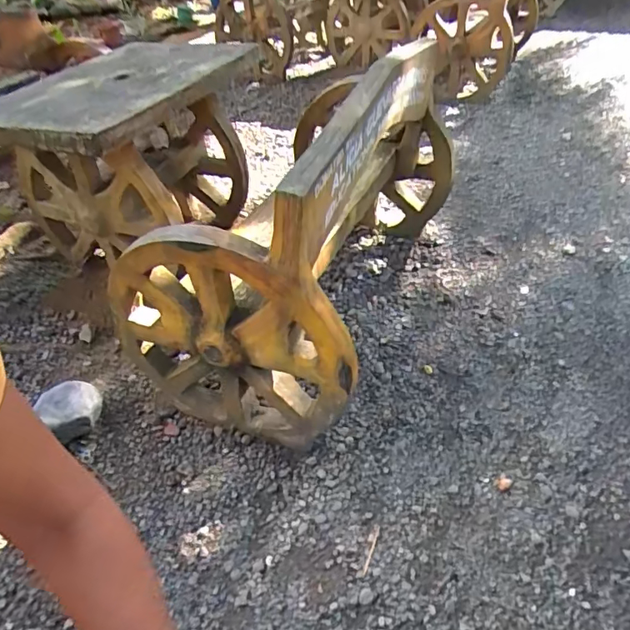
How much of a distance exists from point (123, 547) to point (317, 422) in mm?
957

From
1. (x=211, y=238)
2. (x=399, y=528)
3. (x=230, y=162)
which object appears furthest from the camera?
(x=230, y=162)

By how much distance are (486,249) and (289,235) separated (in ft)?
4.35

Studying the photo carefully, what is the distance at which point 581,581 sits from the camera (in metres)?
1.13

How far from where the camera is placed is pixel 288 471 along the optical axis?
136.1cm

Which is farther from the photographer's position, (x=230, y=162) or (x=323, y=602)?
(x=230, y=162)

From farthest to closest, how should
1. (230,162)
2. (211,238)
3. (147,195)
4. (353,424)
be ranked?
(230,162)
(147,195)
(353,424)
(211,238)

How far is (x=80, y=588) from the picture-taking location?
357 mm

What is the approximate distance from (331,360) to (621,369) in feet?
3.34

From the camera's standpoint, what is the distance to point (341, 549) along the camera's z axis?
3.963ft

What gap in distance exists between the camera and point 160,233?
3.657ft

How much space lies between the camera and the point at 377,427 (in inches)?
57.53

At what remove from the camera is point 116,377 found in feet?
5.50

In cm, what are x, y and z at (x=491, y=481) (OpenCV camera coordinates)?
(45.6, 43.0, 131.8)

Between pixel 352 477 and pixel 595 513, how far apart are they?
0.60 meters

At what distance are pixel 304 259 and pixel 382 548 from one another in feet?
2.31

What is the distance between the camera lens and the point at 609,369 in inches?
62.34

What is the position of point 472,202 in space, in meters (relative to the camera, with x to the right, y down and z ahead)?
(0.744, -0.535, 2.416)

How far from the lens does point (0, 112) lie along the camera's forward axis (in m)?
1.45

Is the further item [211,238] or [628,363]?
[628,363]

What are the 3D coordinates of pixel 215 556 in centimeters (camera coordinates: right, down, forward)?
(-23.6, 57.1, 120.6)

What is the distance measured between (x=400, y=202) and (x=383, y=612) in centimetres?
152.4

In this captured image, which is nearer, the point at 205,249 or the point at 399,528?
the point at 205,249
